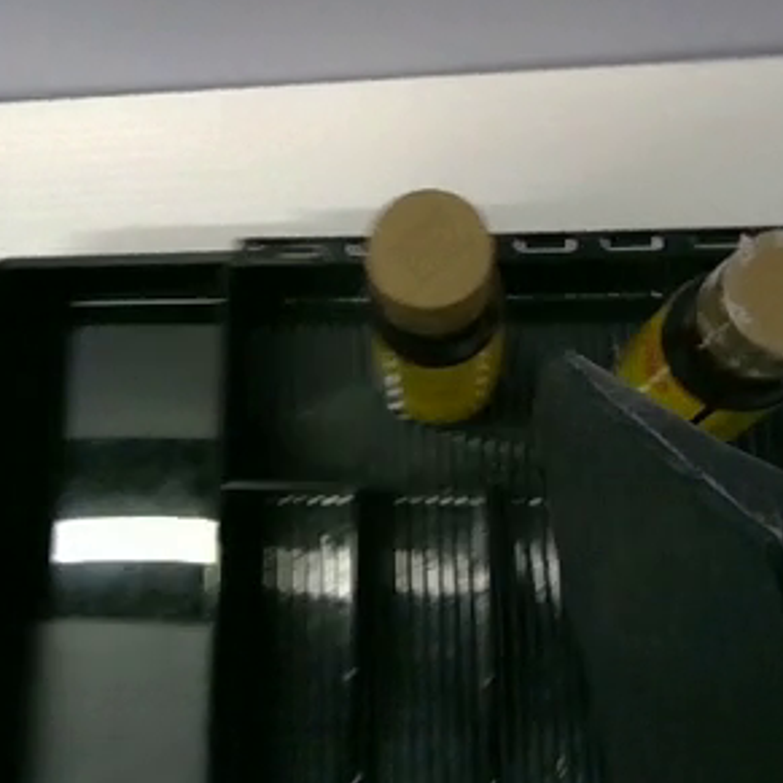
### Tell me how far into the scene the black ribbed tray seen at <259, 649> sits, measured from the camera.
35.7 centimetres

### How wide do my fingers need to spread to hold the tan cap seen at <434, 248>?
2.7 centimetres

